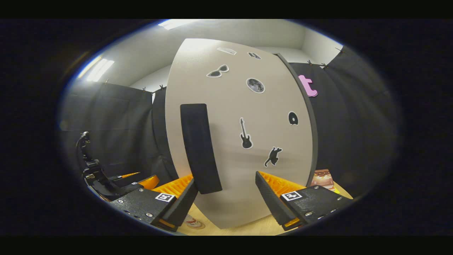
From the image, the width of the dark handle is estimated at thirty-one millimetres.
